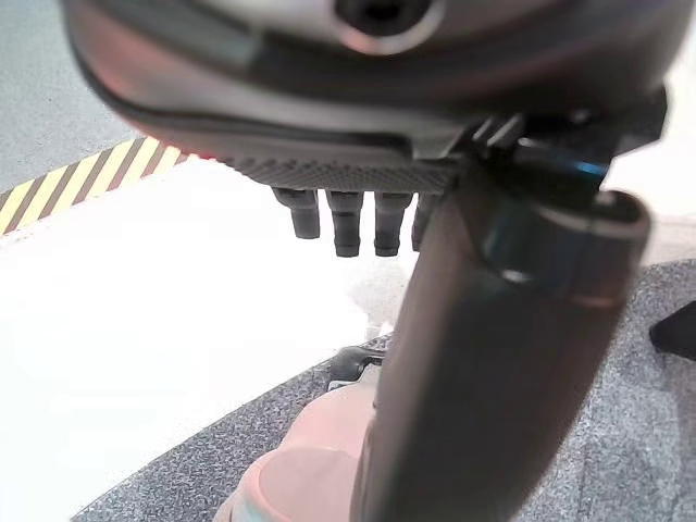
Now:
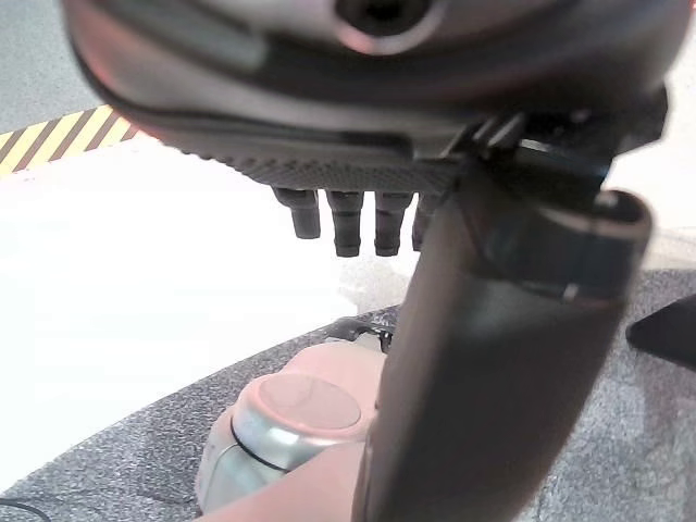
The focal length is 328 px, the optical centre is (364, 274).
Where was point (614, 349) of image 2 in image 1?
[639, 352]
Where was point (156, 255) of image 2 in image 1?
[149, 302]
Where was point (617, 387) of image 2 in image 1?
[646, 394]
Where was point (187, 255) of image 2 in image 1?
[181, 299]
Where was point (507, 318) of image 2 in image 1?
on the gripper
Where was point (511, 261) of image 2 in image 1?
on the gripper
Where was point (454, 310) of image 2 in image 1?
on the gripper
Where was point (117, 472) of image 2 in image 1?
out of view
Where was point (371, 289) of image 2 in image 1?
[372, 315]
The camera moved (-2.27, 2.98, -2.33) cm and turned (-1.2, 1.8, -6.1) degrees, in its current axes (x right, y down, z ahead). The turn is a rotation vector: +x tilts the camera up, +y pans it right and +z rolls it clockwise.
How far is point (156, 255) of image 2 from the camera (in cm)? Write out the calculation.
In image 1: (149, 302)
Lens distortion: small
Without the rotation = (149, 302) rotated by (1.2, -1.8, 6.1) degrees = (133, 272)
Shift in x = 133 - 156 = -23 px
Pixels from centre = 133 - 364 = -231 px
Depth = (focal length × move right - pixels from centre × move ahead) / shift = (328 × (-2.27) - (-231) × (-2.33)) / (-23) = (-744.56 - 538.23) / (-23) = -1282.79 / (-23) = 55.8 cm
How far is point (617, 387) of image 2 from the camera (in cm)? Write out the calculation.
In image 1: (646, 394)
Lens distortion: small
Without the rotation = (646, 394) rotated by (1.2, -1.8, 6.1) degrees = (613, 411)
Shift in y = 411 - 387 = 24 px
Pixels from centre = 411 - 274 = 137 px
Depth = (focal length × move down - pixels from centre × move ahead) / shift = (328 × 2.98 - 137 × (-2.33)) / 24 = (977.44 - (-319.21)) / 24 = 1296.65 / 24 = 54.0 cm
